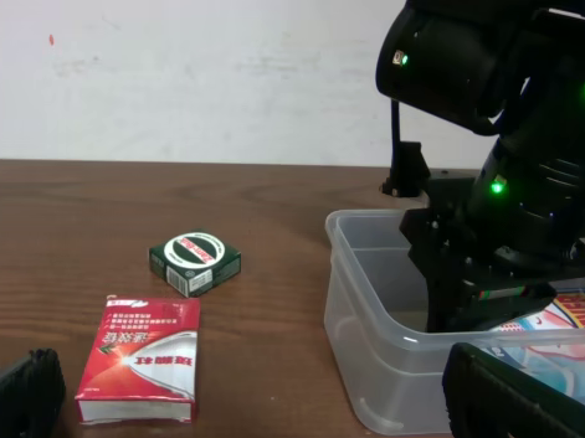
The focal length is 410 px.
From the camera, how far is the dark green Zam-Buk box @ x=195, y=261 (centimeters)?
Approximately 36.3 cm.
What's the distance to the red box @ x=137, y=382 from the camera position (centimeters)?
Somewhere near 24.8 cm.
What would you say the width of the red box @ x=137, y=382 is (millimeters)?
The red box @ x=137, y=382: about 69 mm.
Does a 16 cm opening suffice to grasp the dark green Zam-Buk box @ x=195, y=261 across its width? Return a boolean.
True
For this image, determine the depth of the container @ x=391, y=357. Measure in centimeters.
Approximately 22.8 cm.
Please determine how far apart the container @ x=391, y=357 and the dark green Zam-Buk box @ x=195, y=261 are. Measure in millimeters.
190 mm
